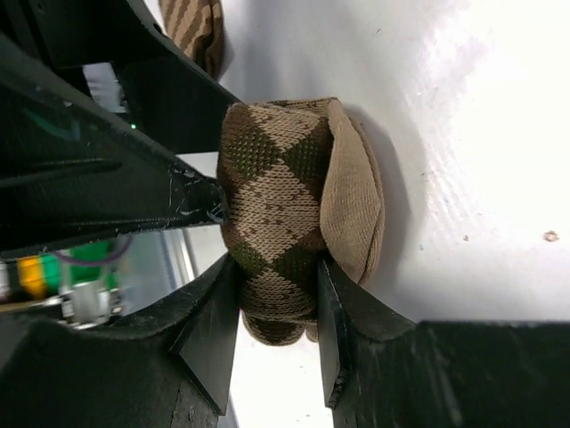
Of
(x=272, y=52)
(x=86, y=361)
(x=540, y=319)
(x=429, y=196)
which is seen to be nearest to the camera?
(x=86, y=361)

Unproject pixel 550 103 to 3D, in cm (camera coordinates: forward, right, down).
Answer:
(8.2, 6.1, -2.6)

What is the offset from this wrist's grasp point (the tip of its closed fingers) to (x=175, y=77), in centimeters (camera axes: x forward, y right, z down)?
(2.2, -5.2, -8.5)

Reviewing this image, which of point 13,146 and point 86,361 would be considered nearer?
point 86,361

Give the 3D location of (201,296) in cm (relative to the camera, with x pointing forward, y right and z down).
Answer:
(9.1, -2.4, 2.2)

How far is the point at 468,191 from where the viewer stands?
4.01 inches

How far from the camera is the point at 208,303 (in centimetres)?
8.9

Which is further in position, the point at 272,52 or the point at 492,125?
the point at 272,52

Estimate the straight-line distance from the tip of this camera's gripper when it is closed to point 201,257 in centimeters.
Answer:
17.9

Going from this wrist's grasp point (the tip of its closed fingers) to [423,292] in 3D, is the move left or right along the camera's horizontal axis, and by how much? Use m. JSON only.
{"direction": "right", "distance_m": 0.050}

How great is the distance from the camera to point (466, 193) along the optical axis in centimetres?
10.2

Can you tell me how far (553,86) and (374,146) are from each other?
0.188 feet

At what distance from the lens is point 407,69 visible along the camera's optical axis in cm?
11.3

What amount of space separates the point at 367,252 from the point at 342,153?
35 mm

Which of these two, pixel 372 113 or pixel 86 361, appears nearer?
pixel 86 361

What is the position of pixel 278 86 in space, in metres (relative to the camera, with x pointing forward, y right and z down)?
(0.176, -0.007, -0.063)

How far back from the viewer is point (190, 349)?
73 mm

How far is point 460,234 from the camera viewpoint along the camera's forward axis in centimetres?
10.6

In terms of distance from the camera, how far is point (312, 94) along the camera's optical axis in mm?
155

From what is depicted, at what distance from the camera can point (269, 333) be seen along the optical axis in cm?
13.4

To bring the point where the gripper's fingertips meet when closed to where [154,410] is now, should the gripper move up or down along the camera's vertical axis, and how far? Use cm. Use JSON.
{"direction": "down", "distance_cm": 1.7}

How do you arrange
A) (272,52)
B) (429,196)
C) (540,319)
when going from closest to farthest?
(540,319) < (429,196) < (272,52)

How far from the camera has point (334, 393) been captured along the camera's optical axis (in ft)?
0.286

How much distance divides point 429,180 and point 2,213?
0.136 metres

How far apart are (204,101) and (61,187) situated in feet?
0.289

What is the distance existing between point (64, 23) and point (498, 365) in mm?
195

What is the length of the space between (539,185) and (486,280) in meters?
0.031
